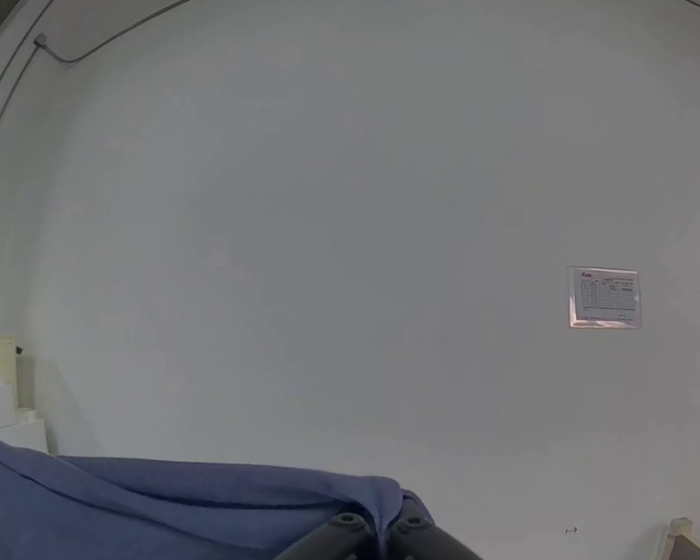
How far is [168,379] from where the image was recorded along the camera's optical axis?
39.16 inches

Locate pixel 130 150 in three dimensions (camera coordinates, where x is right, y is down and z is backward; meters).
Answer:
(-0.911, -0.575, -1.260)

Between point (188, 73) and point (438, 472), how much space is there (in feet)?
5.680

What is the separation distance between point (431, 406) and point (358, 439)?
0.207 metres

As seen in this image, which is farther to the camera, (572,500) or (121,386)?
(121,386)

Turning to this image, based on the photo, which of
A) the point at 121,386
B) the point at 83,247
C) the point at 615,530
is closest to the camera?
the point at 615,530

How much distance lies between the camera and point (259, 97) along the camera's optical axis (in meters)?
1.139

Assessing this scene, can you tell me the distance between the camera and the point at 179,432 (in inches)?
37.43

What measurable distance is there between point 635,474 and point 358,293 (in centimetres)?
92.5

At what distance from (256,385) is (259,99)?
3.103ft

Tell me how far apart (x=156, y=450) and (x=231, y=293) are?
23.02 inches

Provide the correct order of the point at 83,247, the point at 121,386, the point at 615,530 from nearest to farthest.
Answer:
the point at 615,530 < the point at 121,386 < the point at 83,247

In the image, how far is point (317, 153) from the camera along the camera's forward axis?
40.61 inches

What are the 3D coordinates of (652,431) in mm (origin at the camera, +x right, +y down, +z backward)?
(820, 372, -652)

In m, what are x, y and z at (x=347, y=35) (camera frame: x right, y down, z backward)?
(-0.030, -0.910, -1.130)

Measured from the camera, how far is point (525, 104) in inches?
36.69

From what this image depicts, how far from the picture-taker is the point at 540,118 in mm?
912

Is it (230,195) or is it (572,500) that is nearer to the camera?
(572,500)

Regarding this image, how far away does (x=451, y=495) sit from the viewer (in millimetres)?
748

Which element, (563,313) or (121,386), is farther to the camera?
(121,386)

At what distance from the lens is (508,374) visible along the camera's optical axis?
2.586 ft

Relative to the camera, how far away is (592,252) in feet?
2.633

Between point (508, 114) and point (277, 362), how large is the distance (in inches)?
38.86
